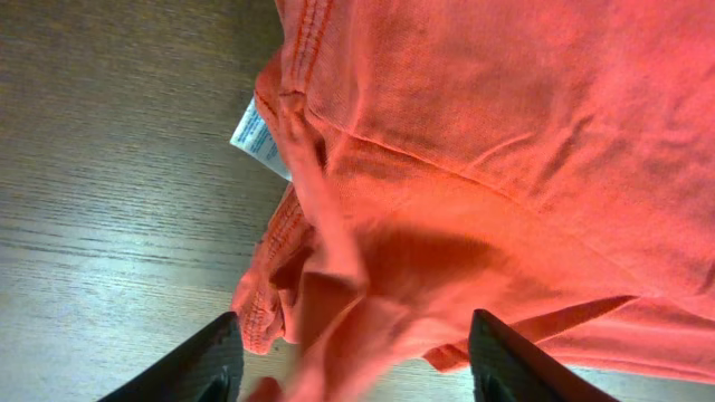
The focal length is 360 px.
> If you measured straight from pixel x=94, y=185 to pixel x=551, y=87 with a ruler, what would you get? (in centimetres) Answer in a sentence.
The 3D distance between pixel x=94, y=185 and pixel x=551, y=87 comes to 21 cm.
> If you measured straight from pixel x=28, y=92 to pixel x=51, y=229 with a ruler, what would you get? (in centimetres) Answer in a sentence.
The 3D distance between pixel x=28, y=92 and pixel x=51, y=229 comes to 7 cm.
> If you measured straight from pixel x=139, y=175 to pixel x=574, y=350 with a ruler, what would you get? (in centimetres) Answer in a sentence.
The 3D distance between pixel x=139, y=175 and pixel x=574, y=350 comes to 27 cm.
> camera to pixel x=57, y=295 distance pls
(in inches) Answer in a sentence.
The distance from the camera to pixel x=57, y=295 is 8 in.
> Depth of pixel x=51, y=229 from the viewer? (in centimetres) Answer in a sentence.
The estimated depth of pixel x=51, y=229 from the camera is 19 cm.
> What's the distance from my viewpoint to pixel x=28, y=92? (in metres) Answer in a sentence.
From where the picture was taken, pixel x=28, y=92 is about 0.16 m away.
